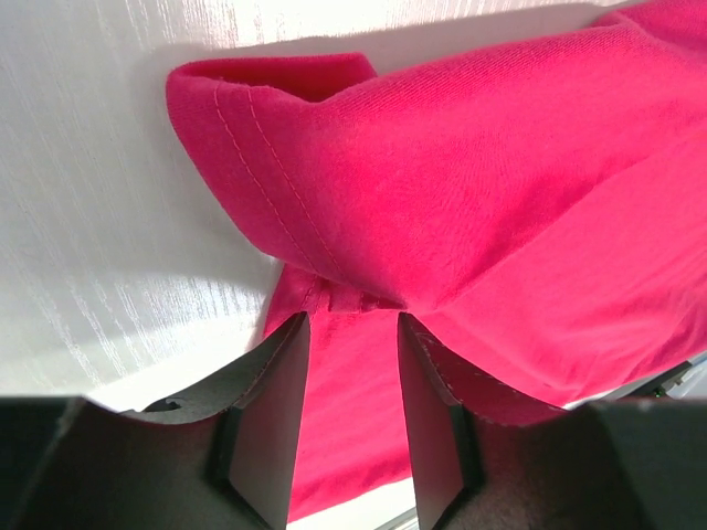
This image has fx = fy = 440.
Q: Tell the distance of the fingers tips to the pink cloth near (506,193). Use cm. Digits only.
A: 7
